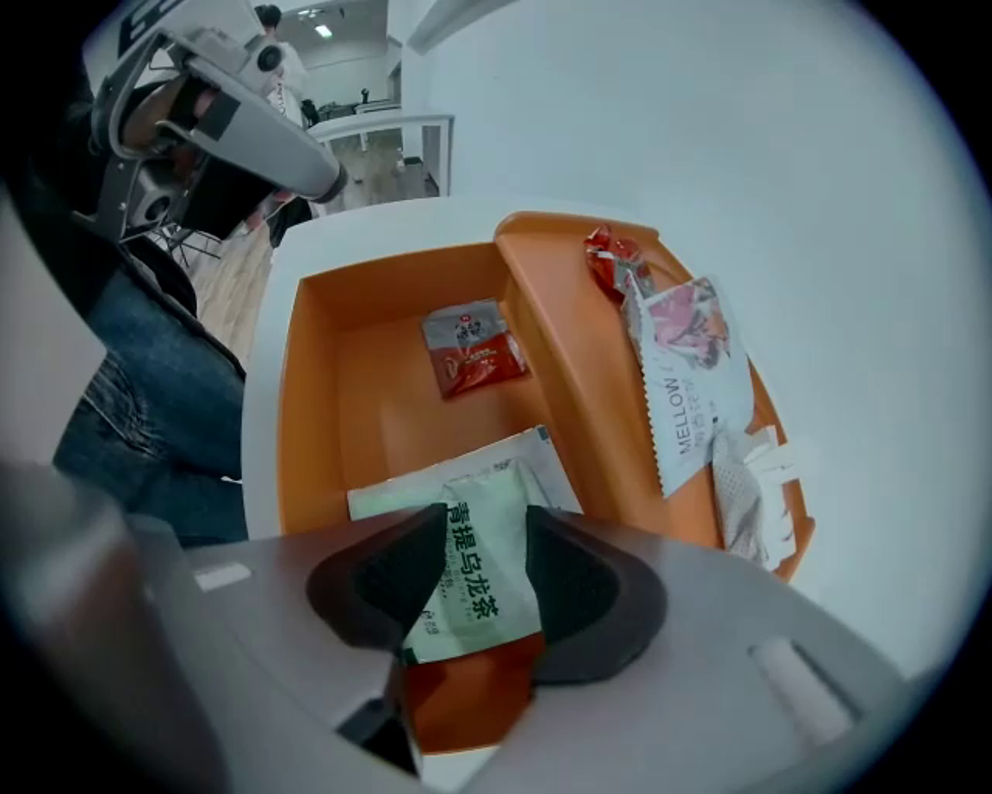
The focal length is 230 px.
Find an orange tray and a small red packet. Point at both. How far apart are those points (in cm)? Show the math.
Orange tray: pixel (363, 417), depth ≈ 13.5 cm
Small red packet: pixel (473, 348), depth ≈ 15.8 cm
Offset across the image ≈ 8.2 cm
Depth offset = 15.8 - 13.5 = 2.3 cm
Distance = √(offset across the image² + depth offset²) = √(8.2² + 2.3²) = 8.5 cm
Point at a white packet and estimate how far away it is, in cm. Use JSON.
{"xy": [684, 332], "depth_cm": 9.0}
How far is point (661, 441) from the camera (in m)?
0.072
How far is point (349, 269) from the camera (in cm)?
11.5
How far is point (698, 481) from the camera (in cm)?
7.6
